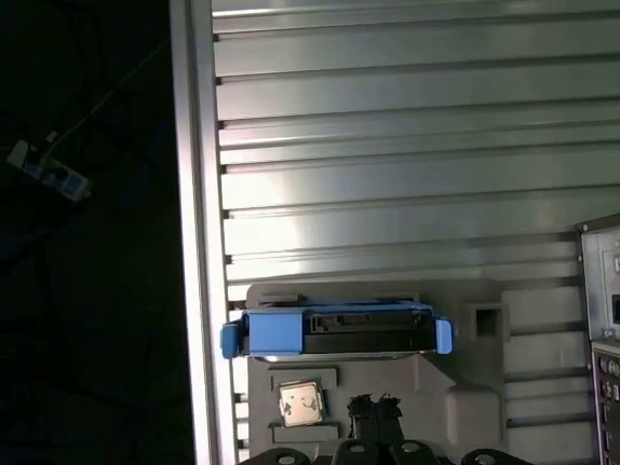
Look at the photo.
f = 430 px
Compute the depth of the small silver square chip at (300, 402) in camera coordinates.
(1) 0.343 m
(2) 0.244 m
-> 1
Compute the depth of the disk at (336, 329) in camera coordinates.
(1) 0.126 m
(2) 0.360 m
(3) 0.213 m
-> 3
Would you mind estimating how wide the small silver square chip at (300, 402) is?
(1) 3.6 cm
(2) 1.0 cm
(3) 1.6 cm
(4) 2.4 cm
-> 1
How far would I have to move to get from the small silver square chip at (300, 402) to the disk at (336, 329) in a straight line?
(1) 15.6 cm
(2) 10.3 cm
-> 1
